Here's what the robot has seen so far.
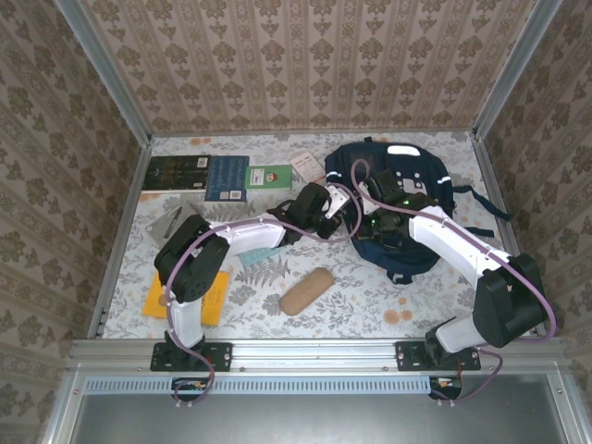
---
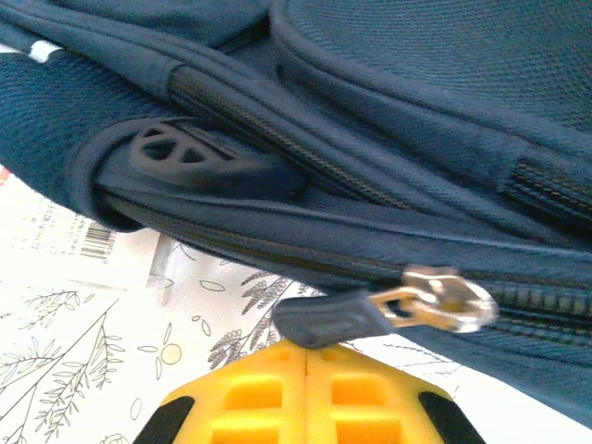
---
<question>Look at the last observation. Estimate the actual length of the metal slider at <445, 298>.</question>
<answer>18 millimeters</answer>
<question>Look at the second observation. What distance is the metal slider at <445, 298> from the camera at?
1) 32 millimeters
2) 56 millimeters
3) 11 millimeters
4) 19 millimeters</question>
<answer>2)</answer>
